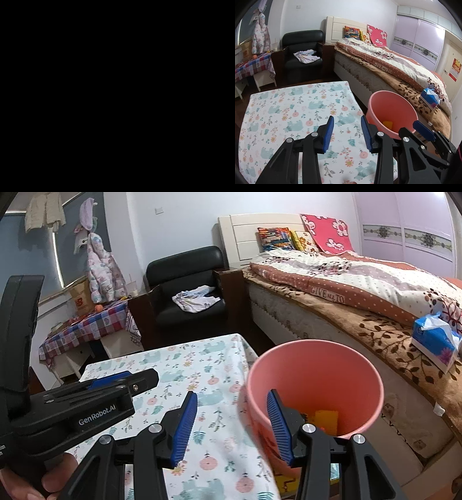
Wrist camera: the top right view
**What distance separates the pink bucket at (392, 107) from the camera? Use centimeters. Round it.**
38 cm.

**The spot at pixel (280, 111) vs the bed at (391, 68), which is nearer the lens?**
The spot at pixel (280, 111).

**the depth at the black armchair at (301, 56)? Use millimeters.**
978 mm.

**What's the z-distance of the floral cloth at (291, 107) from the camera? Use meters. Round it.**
0.26 m.

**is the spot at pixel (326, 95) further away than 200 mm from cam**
Yes.

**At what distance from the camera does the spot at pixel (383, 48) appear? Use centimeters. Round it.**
169 cm.

